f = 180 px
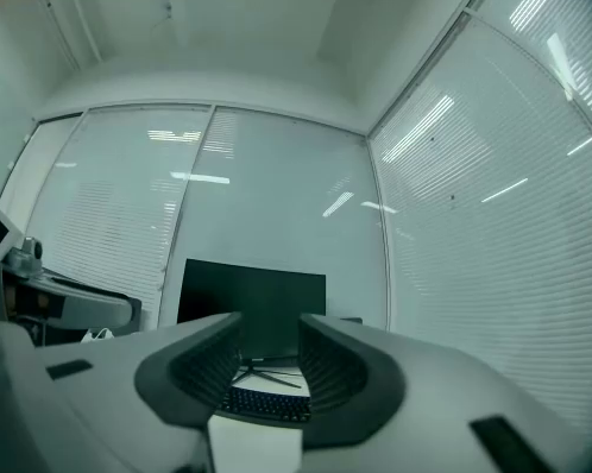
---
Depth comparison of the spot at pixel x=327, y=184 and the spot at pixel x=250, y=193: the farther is the spot at pixel x=327, y=184.
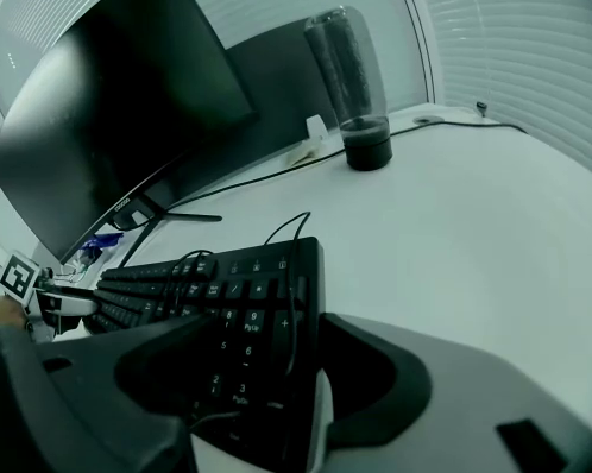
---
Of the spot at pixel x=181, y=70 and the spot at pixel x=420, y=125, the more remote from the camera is the spot at pixel x=420, y=125.
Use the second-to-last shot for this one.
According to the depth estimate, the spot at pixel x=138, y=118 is 891mm from the camera.
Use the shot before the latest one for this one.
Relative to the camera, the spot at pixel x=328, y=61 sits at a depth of 1817mm.
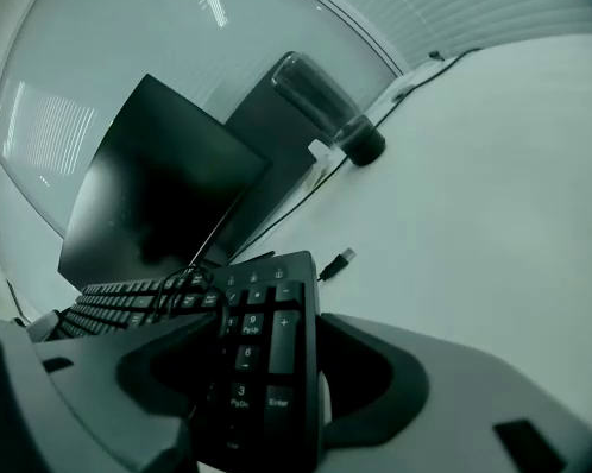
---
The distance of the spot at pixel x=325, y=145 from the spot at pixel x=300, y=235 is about 270mm.
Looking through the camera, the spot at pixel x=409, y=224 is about 175mm away.
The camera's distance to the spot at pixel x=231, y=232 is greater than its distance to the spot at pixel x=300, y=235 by 168mm.
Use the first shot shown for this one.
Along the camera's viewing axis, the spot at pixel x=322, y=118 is 1371mm out.
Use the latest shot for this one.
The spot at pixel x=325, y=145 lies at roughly 442mm from the camera.
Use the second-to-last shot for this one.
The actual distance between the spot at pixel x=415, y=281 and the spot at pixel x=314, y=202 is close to 151mm.
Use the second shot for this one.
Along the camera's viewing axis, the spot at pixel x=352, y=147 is 235mm out.
